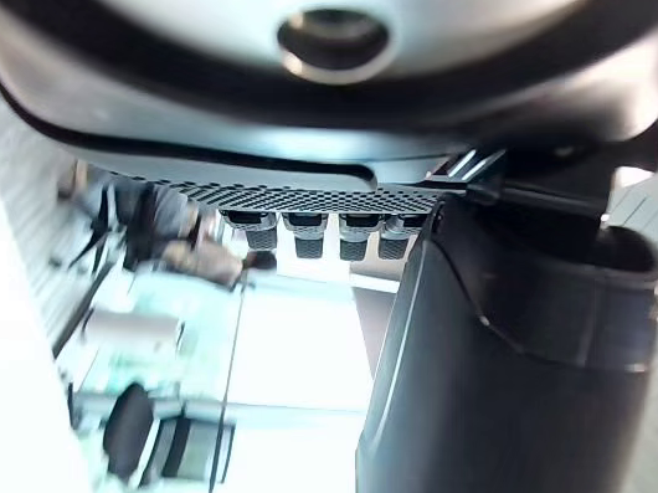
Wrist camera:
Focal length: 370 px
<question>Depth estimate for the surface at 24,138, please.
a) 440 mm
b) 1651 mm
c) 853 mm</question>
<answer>b</answer>
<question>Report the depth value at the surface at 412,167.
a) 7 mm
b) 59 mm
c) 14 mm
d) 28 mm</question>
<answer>b</answer>
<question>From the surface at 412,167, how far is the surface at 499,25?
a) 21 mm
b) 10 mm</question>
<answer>a</answer>
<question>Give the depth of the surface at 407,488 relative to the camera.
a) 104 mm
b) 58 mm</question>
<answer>b</answer>
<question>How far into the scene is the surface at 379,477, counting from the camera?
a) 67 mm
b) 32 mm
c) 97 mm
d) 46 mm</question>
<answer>a</answer>
